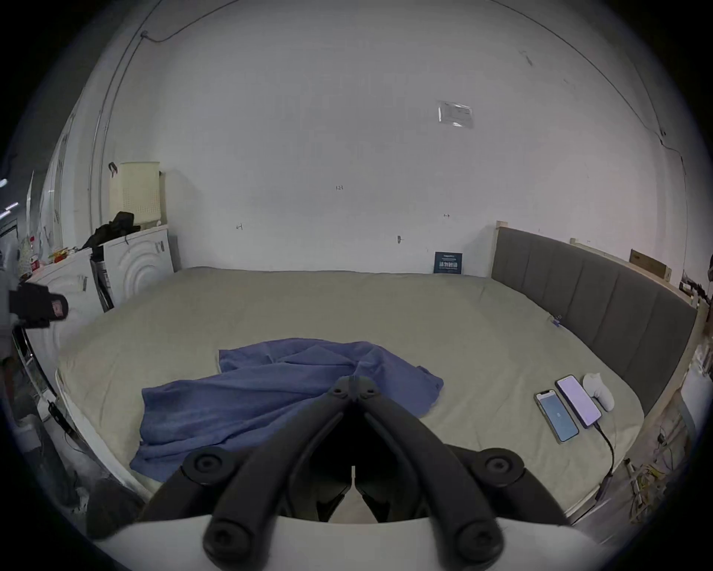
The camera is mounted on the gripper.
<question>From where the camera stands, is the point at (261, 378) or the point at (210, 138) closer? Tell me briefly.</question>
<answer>The closer one is the point at (261, 378).</answer>
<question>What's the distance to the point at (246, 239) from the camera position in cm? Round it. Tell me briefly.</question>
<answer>About 118cm from the camera.</answer>
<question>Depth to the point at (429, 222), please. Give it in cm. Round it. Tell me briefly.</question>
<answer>Estimated at 111cm.</answer>
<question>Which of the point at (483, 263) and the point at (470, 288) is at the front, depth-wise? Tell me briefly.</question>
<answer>I'd say the point at (470, 288).</answer>
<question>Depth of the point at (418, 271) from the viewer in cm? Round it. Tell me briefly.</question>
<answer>Roughly 120cm.</answer>
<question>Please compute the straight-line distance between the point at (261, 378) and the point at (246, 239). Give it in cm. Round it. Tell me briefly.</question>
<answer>About 106cm.</answer>
